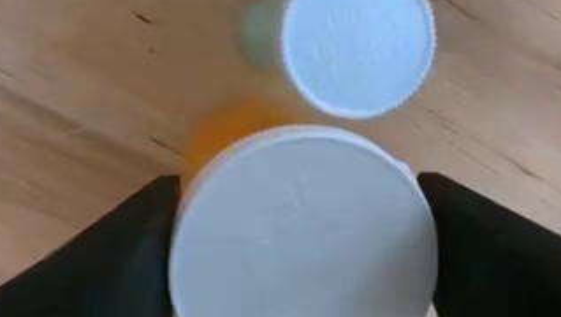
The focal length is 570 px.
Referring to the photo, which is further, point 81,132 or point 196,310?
point 81,132

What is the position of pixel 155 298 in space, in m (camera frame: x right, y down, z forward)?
(-0.019, 0.021, 0.087)

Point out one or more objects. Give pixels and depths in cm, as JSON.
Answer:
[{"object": "smaller bottle", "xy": [357, 34], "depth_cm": 9.2}, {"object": "large amber medicine bottle", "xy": [303, 265], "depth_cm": 9.0}]

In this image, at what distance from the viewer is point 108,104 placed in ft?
0.486

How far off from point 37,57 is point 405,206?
102mm

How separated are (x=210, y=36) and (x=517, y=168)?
0.102 metres

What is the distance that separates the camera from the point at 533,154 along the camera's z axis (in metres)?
0.178

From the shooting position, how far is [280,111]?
15.7 centimetres

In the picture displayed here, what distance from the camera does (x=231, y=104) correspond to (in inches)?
6.11

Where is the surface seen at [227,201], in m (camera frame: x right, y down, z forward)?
(-0.008, 0.006, 0.086)

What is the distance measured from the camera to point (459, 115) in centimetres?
17.0

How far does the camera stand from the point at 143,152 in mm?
153

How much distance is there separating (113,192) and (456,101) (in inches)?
3.98

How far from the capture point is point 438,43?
163mm

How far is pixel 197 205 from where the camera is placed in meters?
0.086

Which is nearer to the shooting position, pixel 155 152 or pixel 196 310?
pixel 196 310
